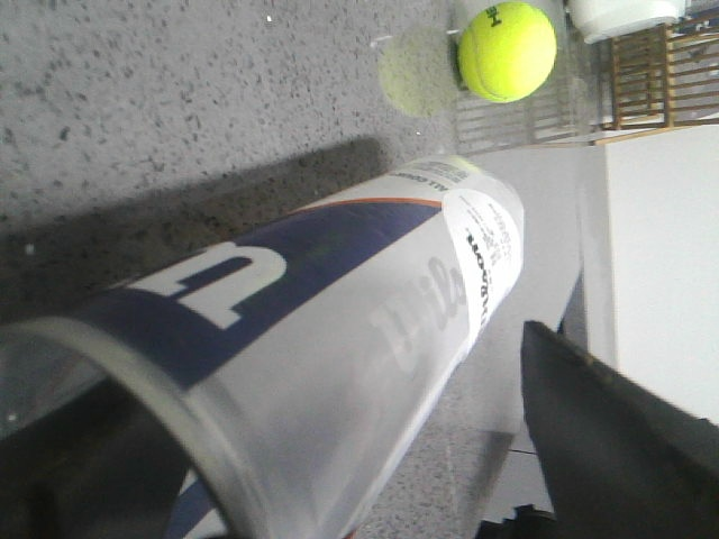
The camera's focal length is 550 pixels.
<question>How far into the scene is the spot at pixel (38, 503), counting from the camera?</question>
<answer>62 mm.</answer>
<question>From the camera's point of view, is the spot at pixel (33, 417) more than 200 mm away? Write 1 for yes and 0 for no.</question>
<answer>0</answer>
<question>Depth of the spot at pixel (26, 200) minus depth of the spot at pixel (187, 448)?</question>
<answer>44 mm.</answer>
